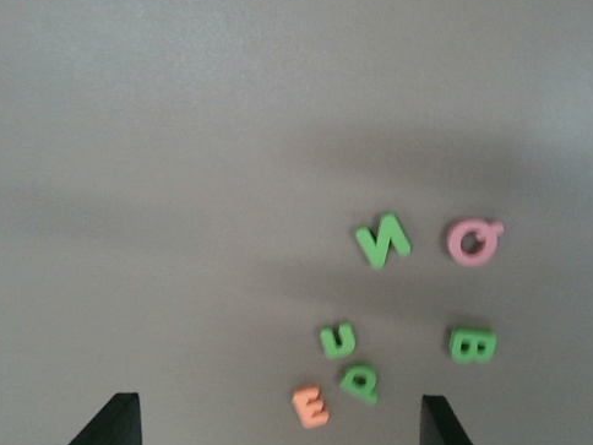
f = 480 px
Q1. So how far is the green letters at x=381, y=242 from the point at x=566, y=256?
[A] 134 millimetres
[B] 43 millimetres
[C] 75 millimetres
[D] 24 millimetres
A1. A

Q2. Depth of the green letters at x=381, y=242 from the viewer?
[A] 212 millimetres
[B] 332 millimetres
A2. B

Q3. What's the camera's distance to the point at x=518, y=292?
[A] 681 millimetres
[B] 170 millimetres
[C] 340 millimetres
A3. C

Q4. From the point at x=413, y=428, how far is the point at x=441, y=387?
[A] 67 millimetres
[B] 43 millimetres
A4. B

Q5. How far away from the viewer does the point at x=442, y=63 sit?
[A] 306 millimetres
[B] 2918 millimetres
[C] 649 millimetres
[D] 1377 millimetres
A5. A

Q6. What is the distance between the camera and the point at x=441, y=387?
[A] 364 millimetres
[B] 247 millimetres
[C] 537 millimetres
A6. A

